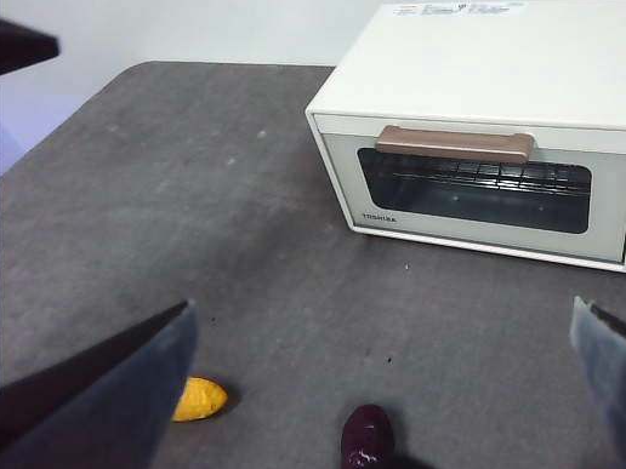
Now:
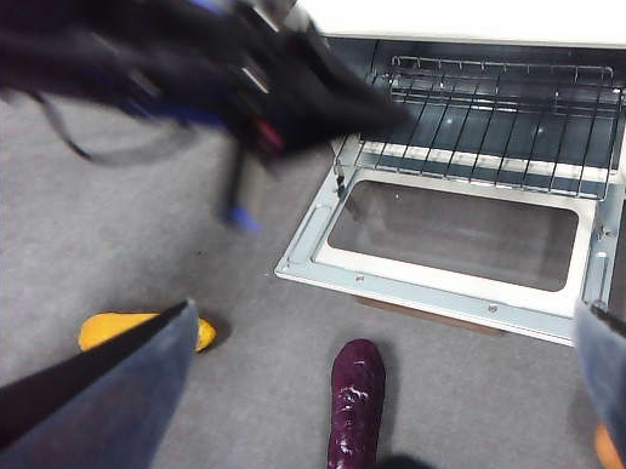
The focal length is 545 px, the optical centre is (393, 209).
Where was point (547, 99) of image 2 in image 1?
[545, 179]
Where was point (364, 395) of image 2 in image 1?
[374, 460]
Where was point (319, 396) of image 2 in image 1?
[328, 463]
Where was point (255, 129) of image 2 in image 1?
moved
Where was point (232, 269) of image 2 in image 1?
[244, 335]
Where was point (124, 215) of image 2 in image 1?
[142, 281]
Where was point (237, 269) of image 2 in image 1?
[249, 335]
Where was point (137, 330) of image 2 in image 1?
on the gripper
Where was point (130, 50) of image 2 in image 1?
moved
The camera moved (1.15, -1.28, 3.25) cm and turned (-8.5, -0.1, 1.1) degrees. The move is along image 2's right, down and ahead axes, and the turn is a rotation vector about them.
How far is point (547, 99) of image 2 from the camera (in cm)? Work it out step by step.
Match in image 1: (545, 179)
Lens distortion: small
Corrected for the turn = (545, 179) rotated by (8.5, 0.1, -1.1) degrees = (548, 94)
Parallax in y = 94 - 99 = -5 px, too small to triangulate
Depth ≈ 56.1 cm
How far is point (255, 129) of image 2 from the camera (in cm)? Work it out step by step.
Match in image 1: it moved, so can't triangulate
Depth ≈ 26.3 cm
